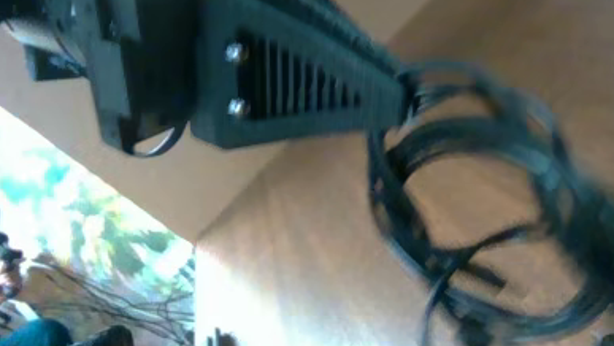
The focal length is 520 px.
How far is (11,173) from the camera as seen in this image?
233.7 centimetres

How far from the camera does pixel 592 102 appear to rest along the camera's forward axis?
0.403 m

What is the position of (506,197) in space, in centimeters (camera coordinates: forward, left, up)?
(40.7, -16.5, -2.0)

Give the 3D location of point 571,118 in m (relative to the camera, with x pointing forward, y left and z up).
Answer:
(0.410, -0.224, 0.046)

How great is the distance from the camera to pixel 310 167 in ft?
2.524

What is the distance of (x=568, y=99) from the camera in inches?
16.81

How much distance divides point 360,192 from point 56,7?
41.5cm

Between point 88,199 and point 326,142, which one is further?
point 88,199

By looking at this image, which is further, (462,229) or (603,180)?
(462,229)

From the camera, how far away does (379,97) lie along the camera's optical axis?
172 mm

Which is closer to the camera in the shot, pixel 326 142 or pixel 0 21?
pixel 0 21

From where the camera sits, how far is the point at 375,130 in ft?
0.587

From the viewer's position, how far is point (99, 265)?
252.4cm

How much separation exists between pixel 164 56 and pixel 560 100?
37.2cm

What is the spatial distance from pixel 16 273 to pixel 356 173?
181.0cm

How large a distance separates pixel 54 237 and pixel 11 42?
1846 mm

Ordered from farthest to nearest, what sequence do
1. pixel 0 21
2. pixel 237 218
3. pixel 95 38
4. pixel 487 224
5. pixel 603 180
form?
pixel 237 218 > pixel 487 224 > pixel 603 180 > pixel 0 21 > pixel 95 38

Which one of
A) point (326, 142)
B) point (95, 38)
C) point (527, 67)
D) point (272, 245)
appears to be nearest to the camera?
point (95, 38)

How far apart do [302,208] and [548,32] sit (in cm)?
37.0

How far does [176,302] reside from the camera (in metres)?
2.515

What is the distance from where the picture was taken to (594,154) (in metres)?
0.365

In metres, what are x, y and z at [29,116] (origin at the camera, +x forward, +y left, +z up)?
(0.834, 0.416, 0.086)

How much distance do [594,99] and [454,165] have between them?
0.142 metres
